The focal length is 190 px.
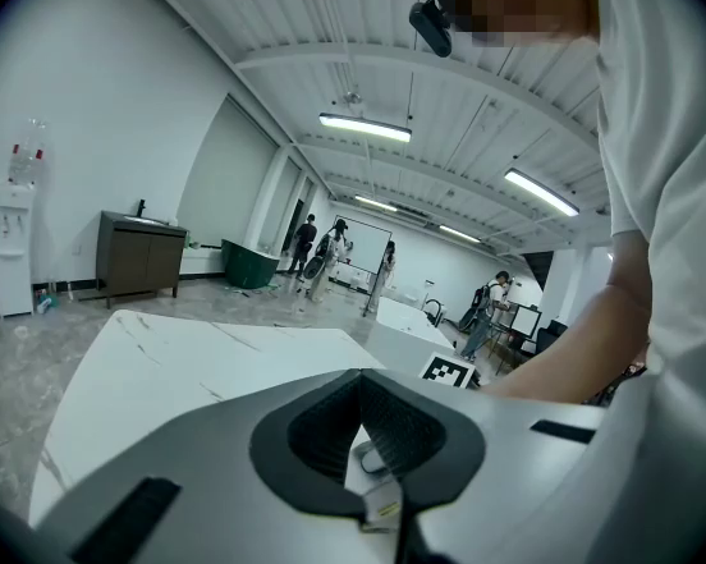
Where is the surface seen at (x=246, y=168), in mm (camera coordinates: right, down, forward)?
(-1889, -1988, 2848)

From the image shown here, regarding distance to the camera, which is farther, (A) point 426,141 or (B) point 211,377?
(A) point 426,141

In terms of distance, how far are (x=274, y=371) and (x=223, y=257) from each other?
313.1cm

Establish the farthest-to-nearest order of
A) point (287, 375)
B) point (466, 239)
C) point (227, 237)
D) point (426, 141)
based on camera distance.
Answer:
point (466, 239) > point (227, 237) > point (426, 141) > point (287, 375)

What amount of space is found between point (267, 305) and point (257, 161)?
263.2cm

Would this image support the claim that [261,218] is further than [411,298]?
No

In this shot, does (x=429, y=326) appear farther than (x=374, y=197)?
No

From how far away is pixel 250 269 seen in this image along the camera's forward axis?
290.5 cm

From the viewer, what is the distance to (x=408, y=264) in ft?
15.336

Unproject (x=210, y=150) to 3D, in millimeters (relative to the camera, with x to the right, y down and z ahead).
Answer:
(-2041, -1853, 2048)

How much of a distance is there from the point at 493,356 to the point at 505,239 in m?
2.926

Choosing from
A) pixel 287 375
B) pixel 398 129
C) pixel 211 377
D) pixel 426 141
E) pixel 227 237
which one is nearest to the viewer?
pixel 211 377

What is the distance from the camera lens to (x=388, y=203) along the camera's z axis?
4.482m

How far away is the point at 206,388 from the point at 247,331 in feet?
0.863

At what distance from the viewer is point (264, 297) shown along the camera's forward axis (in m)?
3.032

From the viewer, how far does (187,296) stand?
2.020m

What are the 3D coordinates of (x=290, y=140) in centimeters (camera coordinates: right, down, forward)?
(-127.1, -286.2, 326.9)

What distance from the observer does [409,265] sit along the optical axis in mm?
4672

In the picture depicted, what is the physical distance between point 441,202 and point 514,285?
3.053m

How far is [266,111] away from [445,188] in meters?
3.637

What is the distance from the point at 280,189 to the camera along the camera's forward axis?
402.3cm

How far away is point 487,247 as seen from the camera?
433.7 centimetres

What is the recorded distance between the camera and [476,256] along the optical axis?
14.392 feet
